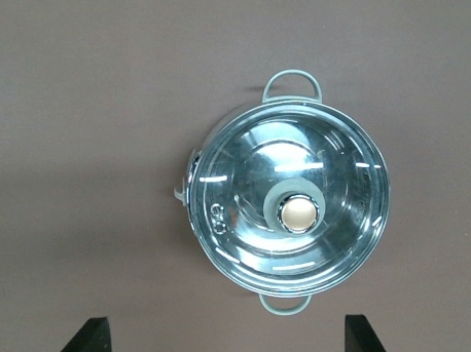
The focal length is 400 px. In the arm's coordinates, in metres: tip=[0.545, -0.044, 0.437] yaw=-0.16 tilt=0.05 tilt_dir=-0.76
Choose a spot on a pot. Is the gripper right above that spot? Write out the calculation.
Pot: pixel (285, 189)
Spot straight below the gripper: (230, 181)
Gap right in the picture ≈ 0.060 m
Gap up in the picture ≈ 0.007 m (measured parallel to the ground, though from here the point appears below the landing spot)
Picture right, in the arm's axes = (cos(yaw), sin(yaw)) = (cos(-0.16), sin(-0.16)) = (0.987, -0.159)
Picture up, in the arm's axes = (-sin(yaw), cos(yaw)) = (0.159, 0.987)
Move = gap right * picture right + gap up * picture up = 0.060 * (0.987, -0.159) + 0.007 * (0.159, 0.987) = (0.060, -0.003) m
Goal = tip + move = (0.545, -0.044) + (0.060, -0.003) = (0.605, -0.047) m
Length of the move = sqrt(0.060^2 + (-0.003)^2) = 0.060 m
Lined up (within 0.02 m)? 0.060 >= 0.02, so no
